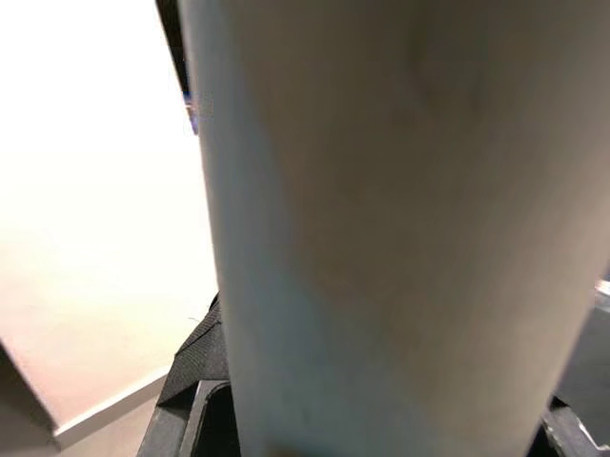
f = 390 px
[INFO] the leg seen at (401, 229) ↔ the point at (260, 124) distance: 0.7 inches
[INFO] proximity winner the point at (188, 392) vs the leg seen at (401, 229): the leg seen at (401, 229)
[INFO] the point at (544, 305) depth: 1.9 inches
[INFO] straight-line distance the point at (375, 432) to the point at (245, 36): 2.1 inches
[INFO] depth at the point at (260, 124): 1.6 inches
[INFO] depth to the point at (245, 36): 1.5 inches
[INFO] the point at (375, 432) distance from lens: 2.1 inches
